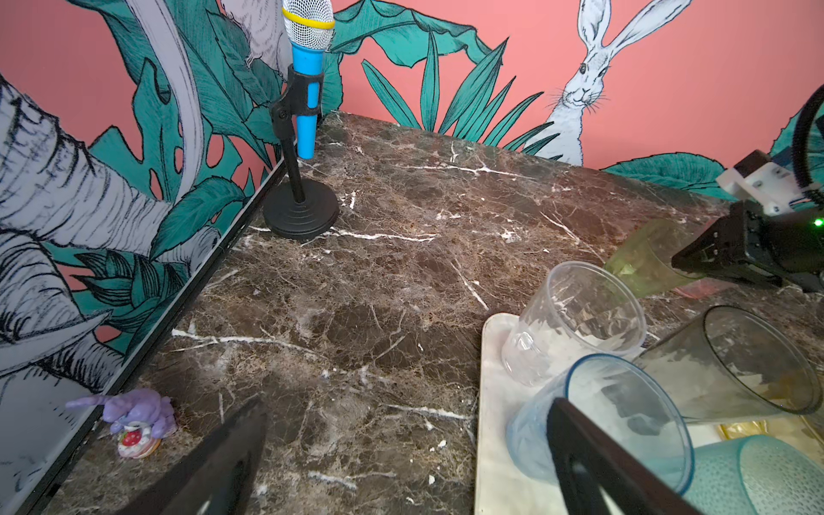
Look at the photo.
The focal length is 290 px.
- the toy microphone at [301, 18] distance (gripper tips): 0.342 m
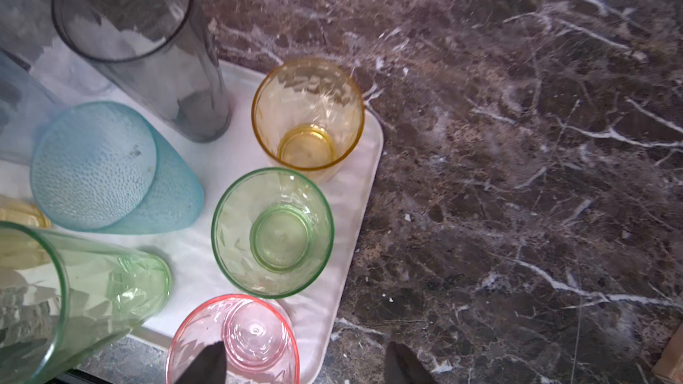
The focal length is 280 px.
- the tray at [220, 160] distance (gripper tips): 0.235 m
